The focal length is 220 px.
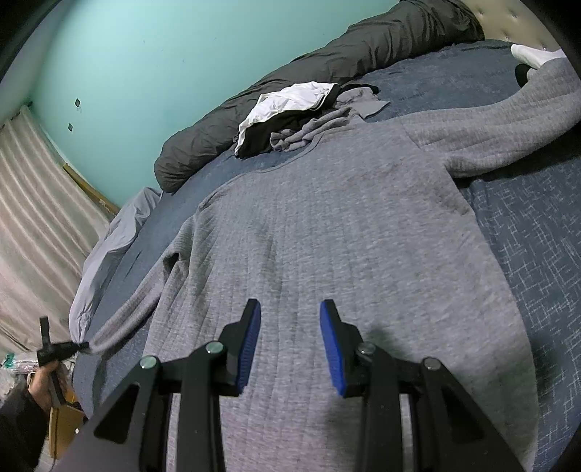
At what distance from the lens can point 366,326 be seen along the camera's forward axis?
0.15 meters

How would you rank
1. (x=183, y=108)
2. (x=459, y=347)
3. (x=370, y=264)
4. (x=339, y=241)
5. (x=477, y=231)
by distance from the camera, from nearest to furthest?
(x=459, y=347) → (x=477, y=231) → (x=370, y=264) → (x=339, y=241) → (x=183, y=108)

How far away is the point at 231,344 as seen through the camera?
82 mm

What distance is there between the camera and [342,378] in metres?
0.07

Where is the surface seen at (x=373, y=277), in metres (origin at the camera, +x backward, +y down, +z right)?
(-0.174, 0.023, 0.068)

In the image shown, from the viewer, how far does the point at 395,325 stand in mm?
138

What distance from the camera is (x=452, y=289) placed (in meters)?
0.12

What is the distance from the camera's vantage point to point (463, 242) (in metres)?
0.13

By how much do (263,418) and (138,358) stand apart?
331 millimetres

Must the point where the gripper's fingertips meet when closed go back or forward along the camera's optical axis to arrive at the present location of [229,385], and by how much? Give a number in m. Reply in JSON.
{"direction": "back", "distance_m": 0.065}

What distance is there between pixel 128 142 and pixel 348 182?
1.65 m

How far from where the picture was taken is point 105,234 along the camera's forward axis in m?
1.22

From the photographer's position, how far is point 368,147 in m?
0.27

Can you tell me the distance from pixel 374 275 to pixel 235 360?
0.450 feet

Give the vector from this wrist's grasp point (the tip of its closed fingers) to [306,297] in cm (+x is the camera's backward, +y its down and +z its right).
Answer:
(-6.8, 0.6, 1.4)

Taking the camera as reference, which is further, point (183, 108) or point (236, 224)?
point (183, 108)

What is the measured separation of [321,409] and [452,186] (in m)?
0.21

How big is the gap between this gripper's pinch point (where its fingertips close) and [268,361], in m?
0.08

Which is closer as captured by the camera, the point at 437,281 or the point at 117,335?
the point at 437,281

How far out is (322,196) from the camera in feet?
0.88

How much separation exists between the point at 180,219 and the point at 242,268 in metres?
0.49

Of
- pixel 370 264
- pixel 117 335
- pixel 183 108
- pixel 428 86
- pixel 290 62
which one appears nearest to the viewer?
pixel 370 264

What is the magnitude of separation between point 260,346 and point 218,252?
0.19m

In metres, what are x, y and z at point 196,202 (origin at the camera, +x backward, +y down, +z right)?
(-0.652, -0.149, -0.297)

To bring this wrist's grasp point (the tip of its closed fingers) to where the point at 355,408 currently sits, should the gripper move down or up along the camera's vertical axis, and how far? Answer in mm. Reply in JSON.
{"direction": "down", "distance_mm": 66}

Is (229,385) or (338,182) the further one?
(338,182)

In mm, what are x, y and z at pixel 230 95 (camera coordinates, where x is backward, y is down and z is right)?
(-941, -816, -317)
